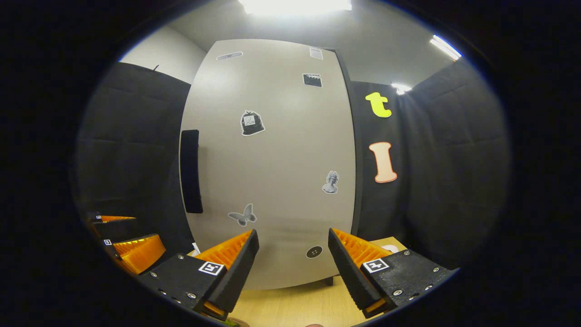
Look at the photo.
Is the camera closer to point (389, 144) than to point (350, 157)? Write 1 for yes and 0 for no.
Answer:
0
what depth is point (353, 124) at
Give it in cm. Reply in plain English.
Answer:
The image puts point (353, 124) at a depth of 24.6 centimetres.
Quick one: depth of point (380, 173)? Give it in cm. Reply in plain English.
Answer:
Measured from the camera, point (380, 173) is 72.9 centimetres away.
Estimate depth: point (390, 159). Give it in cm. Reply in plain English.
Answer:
Point (390, 159) is at a depth of 73.2 centimetres.
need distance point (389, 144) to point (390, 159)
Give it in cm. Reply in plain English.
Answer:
Measured point to point, point (389, 144) and point (390, 159) are 10.9 centimetres apart.
